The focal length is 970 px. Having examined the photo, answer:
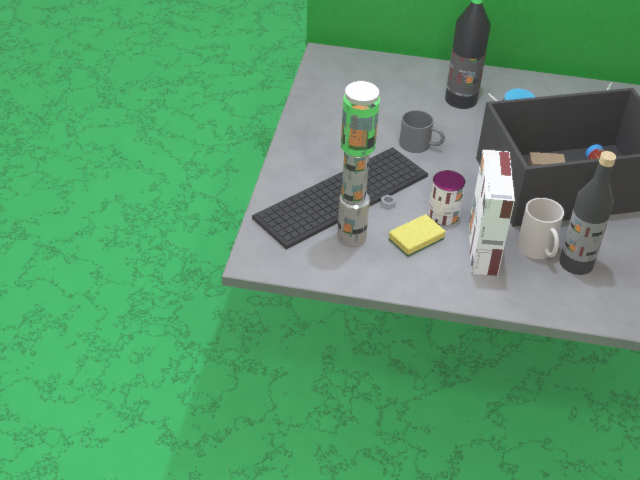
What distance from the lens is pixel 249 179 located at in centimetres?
333.1

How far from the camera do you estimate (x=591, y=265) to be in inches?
83.68

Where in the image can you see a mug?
[418, 132]

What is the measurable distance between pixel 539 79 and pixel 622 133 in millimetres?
352

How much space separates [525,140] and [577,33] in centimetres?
45.1

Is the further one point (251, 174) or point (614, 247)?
point (251, 174)

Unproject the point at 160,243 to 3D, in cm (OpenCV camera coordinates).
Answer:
(-50.6, 1.1, 308.1)

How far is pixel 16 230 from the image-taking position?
3.102 meters

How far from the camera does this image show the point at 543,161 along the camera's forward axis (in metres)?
2.376

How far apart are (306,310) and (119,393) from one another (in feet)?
1.969

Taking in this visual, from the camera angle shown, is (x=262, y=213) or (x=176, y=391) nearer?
(x=262, y=213)

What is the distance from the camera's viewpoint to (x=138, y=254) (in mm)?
3040

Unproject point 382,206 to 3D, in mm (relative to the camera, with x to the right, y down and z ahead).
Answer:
(146, -78, 2274)

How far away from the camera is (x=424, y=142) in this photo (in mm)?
2420

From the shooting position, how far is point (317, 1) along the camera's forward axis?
2.743 m

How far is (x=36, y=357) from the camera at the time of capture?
2722 millimetres

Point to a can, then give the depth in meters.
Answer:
[353, 222], 2.120 meters

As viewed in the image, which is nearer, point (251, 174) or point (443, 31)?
point (443, 31)

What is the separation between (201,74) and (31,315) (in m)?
1.346
